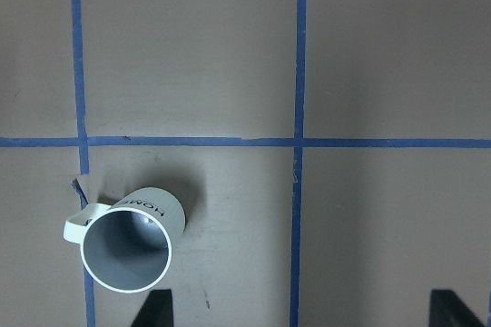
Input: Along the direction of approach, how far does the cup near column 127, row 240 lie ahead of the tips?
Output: ~0.31 m
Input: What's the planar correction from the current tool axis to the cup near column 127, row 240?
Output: 0.17 m to the left, then 0.08 m down
